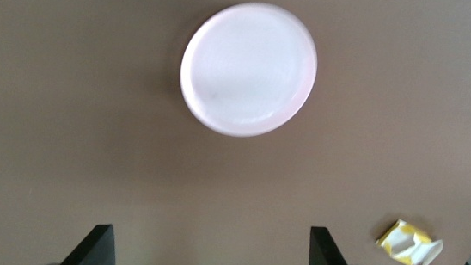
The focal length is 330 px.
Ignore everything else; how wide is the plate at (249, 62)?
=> 19.1 centimetres
